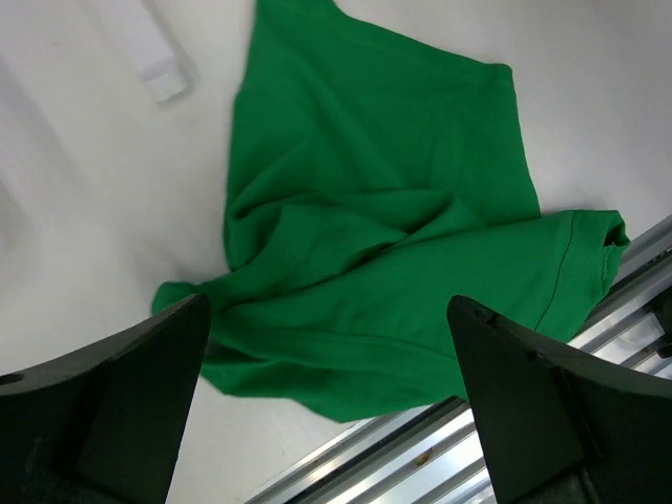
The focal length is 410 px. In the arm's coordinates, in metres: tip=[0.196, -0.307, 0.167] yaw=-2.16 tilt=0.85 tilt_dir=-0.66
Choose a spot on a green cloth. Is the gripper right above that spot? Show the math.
Green cloth: at (381, 202)
Where the gripper would land: (319, 283)
Gap right in the image ~ 0.043 m
Gap up in the image ~ 0.054 m
Image right, in the arm's axes = (cos(yaw), sin(yaw)) = (cos(-2.16), sin(-2.16)) = (-0.556, -0.831)
Image up, in the arm's axes = (-sin(yaw), cos(yaw)) = (0.831, -0.556)
Move = gap right * image right + gap up * image up = 0.043 * (-0.556, -0.831) + 0.054 * (0.831, -0.556) = (0.021, -0.066) m
Target = tip + move = (0.196, -0.307) + (0.021, -0.066) = (0.217, -0.373) m
Length of the move = sqrt(0.021**2 + (-0.066)**2) = 0.069 m
Lined up (within 0.02 m)? 0.069 >= 0.02, so no
